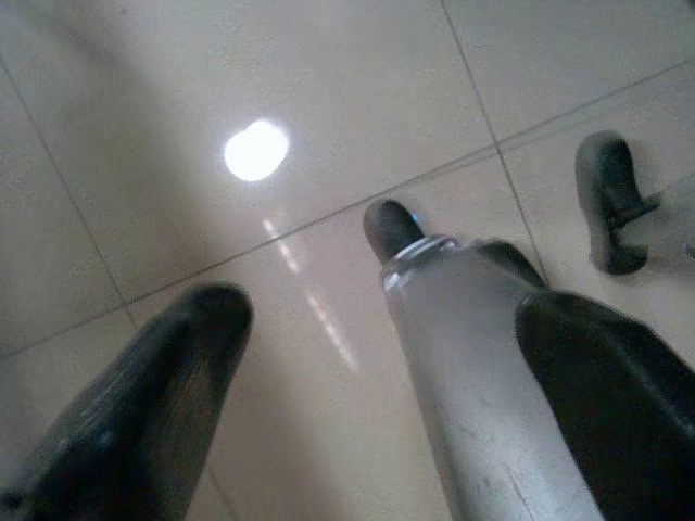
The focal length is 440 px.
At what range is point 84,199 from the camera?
1.996 feet

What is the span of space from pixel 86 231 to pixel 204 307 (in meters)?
0.632

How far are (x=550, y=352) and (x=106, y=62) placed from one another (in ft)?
2.204

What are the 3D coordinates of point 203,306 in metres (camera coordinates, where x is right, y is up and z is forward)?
(-0.028, -0.009, 0.084)

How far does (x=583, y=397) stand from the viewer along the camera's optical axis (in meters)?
0.080

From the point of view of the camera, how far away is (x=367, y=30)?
56.8 cm

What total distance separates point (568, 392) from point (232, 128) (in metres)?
0.580

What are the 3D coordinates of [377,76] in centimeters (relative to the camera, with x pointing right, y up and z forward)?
(3.5, 23.9, 57.7)

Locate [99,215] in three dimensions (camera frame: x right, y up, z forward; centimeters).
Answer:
(-34.8, 6.1, 61.1)

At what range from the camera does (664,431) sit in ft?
0.202

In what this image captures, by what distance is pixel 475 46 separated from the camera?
0.566m

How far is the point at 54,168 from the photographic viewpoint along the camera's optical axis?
605mm

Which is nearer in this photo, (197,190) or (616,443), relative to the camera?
(616,443)

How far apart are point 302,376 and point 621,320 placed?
1.907 ft

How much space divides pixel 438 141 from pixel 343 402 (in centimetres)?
38.0

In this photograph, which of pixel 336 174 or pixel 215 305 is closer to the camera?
pixel 215 305

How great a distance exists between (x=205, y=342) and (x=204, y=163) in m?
0.565

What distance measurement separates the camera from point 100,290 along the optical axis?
0.626 m

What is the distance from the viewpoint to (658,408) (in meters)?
0.062

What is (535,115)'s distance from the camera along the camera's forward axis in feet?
1.894

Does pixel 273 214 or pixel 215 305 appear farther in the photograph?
pixel 273 214
